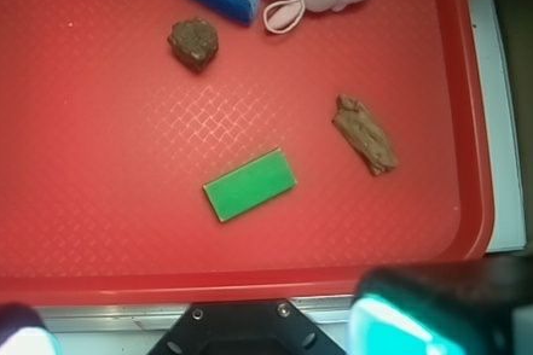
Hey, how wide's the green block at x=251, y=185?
3.0 cm.
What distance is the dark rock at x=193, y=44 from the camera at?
27.8 cm.
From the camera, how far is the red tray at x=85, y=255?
28.9 cm.
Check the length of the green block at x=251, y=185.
6.3 cm.
